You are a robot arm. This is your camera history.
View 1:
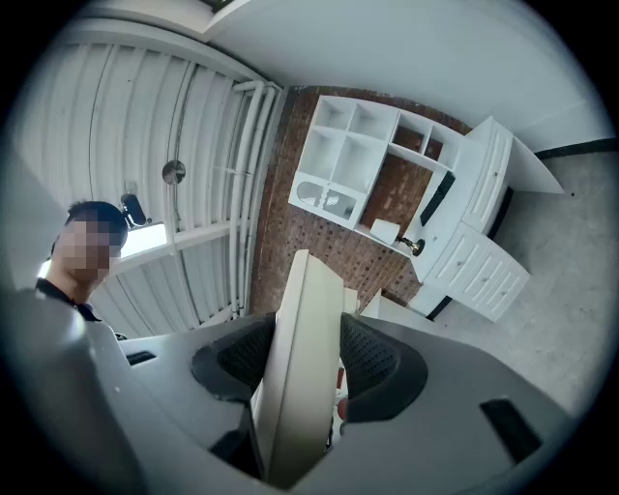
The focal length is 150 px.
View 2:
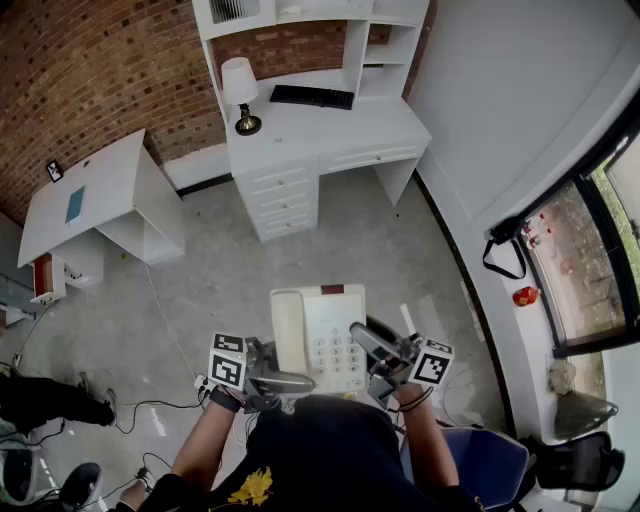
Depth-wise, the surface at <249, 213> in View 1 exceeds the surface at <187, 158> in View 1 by 0.76 m.
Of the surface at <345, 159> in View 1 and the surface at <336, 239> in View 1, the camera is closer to the surface at <345, 159> in View 1.
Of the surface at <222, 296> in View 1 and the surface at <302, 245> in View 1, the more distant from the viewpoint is the surface at <222, 296> in View 1.
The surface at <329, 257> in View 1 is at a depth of 1.71 m.
